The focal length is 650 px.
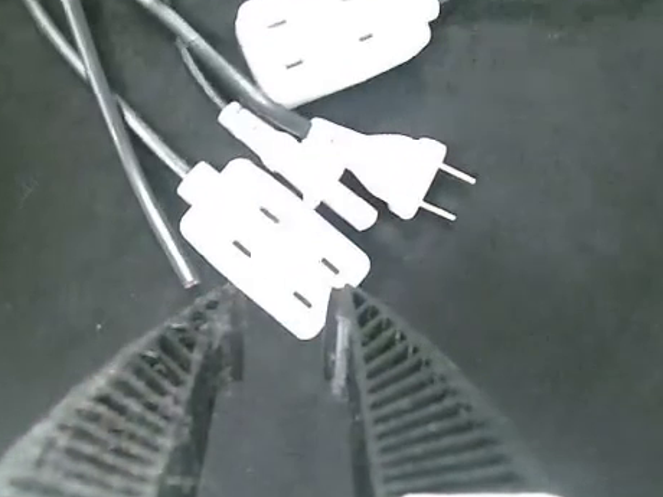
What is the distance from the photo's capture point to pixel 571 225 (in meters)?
0.210

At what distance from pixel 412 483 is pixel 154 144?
13.0 cm

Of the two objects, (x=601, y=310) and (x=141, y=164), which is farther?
(x=601, y=310)

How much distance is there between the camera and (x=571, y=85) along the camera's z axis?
207 mm

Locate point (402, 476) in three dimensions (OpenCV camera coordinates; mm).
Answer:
(9, 30, 88)

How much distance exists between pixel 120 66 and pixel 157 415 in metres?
0.122

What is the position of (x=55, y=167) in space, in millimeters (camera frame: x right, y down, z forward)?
(-79, -23, 183)

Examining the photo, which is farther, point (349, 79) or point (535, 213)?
point (535, 213)

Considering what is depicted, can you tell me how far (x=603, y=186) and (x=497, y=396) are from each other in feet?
0.241

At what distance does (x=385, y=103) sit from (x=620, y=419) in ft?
0.411

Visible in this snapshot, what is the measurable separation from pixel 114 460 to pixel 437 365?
2.06 inches

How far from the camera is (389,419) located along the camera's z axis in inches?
3.86

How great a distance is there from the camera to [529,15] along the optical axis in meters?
0.204

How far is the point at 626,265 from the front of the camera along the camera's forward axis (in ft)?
0.703

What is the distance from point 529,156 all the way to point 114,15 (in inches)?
5.18

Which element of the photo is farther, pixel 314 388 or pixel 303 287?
pixel 314 388

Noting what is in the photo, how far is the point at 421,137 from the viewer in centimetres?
20.0

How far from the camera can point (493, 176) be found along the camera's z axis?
0.673ft

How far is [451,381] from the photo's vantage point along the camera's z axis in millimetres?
106

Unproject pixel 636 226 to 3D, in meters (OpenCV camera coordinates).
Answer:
(0.096, -0.007, 0.214)

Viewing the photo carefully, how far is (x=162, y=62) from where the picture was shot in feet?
0.610
